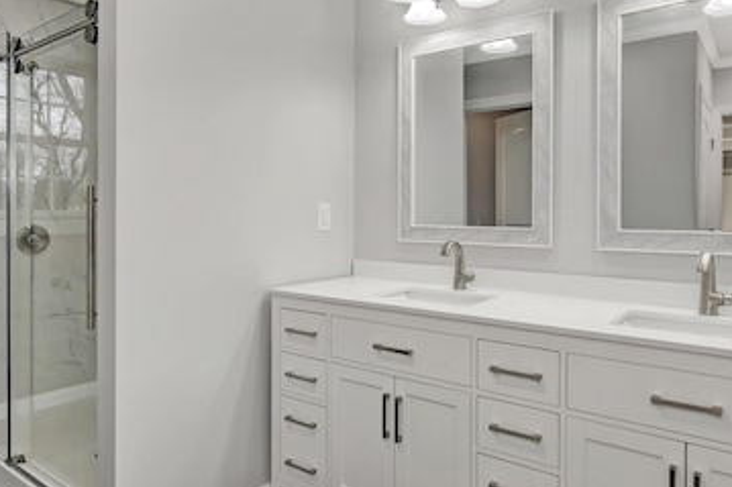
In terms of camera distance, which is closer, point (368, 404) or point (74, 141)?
point (368, 404)

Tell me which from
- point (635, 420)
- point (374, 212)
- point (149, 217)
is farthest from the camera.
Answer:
point (374, 212)

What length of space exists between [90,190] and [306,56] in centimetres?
108

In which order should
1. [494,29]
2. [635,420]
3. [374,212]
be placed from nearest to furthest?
[635,420], [494,29], [374,212]

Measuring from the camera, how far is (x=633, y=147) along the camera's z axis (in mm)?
1938

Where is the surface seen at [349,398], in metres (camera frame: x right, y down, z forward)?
(-0.05, 0.57, 2.05)

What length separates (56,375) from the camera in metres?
2.74

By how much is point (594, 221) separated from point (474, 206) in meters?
0.52

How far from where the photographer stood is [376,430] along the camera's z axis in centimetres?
198

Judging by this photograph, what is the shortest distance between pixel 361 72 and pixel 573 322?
5.54ft

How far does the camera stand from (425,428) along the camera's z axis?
1.85m

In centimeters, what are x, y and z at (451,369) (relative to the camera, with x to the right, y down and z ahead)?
(28, 40, 178)

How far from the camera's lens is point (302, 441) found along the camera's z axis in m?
2.22

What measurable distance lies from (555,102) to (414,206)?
78 cm

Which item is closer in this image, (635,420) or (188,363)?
(635,420)

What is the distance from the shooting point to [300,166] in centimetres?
248

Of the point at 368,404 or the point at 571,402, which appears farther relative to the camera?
the point at 368,404

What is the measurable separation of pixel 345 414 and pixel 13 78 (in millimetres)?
2134

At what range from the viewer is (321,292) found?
2.21 meters

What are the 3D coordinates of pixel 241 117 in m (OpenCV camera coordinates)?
(-0.49, -0.51, 2.20)

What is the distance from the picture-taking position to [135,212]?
73.4 inches

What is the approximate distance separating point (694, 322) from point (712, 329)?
7 centimetres

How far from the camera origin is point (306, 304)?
218 centimetres
